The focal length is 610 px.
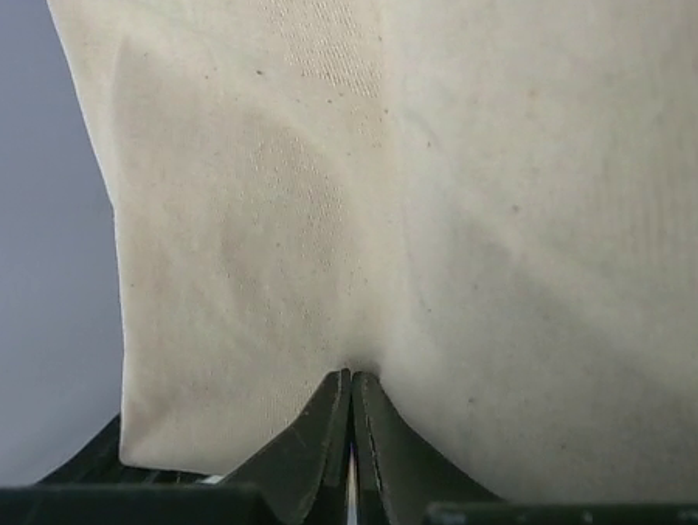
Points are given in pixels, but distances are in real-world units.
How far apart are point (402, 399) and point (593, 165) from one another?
2.57 inches

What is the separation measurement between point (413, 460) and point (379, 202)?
5.3cm

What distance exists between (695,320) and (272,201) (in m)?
0.09

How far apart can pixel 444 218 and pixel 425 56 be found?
0.086ft

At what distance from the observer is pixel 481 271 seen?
0.10 m

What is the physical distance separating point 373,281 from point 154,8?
0.08 meters

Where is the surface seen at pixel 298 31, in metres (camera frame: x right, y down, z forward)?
(-0.010, -0.044, 0.119)

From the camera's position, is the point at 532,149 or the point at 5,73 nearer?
the point at 532,149

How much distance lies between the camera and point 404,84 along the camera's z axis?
107mm

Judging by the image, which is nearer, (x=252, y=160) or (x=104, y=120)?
(x=252, y=160)

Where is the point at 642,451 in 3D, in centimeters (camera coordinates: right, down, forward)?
(4.4, 2.8, 8.8)

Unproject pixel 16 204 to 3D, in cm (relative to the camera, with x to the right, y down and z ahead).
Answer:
(-34.3, -6.0, 63.5)

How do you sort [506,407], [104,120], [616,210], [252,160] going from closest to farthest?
[616,210] < [506,407] < [252,160] < [104,120]

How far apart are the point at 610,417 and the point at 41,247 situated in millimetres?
691

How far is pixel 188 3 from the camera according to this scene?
5.32 inches

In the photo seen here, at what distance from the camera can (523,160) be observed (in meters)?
0.09

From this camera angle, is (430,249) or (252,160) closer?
(430,249)

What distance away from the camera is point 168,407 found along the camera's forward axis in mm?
165

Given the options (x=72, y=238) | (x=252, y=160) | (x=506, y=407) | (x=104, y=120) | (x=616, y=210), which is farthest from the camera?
(x=72, y=238)

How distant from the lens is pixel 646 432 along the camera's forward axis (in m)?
0.09

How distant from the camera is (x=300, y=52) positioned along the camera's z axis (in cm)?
12.1

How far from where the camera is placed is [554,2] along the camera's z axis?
80 millimetres

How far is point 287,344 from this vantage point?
0.14m
